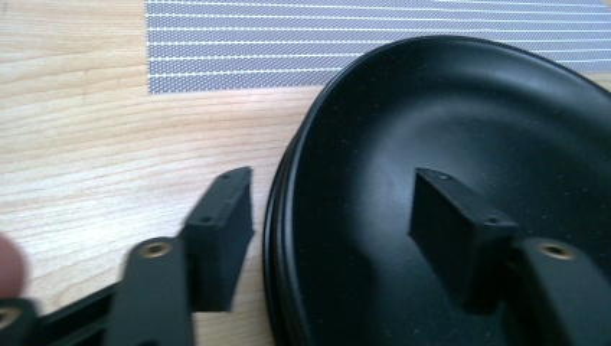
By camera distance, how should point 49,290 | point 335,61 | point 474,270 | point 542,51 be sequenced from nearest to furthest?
1. point 474,270
2. point 49,290
3. point 335,61
4. point 542,51

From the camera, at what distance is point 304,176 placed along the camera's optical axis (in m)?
0.12

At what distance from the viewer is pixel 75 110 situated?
15.5cm

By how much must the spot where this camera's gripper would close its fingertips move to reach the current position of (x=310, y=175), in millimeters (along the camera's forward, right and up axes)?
(5, -8, 7)

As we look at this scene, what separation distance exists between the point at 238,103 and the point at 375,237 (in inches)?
4.11

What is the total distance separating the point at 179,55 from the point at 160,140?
6.0cm

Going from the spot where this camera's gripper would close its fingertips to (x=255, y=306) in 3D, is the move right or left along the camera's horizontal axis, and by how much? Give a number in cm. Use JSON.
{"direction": "left", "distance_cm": 3.0}

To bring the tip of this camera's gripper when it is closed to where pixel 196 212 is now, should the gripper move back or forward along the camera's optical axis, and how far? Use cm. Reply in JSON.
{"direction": "back", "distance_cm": 3.9}

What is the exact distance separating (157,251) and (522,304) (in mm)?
74

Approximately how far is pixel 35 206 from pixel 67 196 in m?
0.01

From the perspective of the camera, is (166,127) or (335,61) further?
(335,61)

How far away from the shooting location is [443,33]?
0.814ft

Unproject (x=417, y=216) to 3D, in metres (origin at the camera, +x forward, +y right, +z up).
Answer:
(0.097, 0.035, -0.014)

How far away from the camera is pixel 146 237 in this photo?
0.441 ft

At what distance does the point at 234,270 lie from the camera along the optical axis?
0.08m

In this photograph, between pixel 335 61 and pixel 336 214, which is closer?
pixel 336 214

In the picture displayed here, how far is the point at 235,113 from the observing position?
0.568 ft

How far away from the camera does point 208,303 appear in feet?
0.24

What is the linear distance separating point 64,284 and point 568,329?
0.15m

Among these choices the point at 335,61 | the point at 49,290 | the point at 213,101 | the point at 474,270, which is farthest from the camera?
the point at 335,61

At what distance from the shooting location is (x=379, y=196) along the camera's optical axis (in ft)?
0.49

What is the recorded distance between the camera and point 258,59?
19.5 centimetres

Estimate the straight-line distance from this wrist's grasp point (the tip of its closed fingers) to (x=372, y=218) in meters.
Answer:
0.04

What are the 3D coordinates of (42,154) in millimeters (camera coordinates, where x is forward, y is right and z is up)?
(142, -120, 8)

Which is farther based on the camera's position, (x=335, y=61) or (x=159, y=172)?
(x=335, y=61)

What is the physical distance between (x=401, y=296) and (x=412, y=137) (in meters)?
0.09

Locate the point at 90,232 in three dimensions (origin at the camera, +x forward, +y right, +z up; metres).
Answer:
(0.131, -0.091, -0.025)
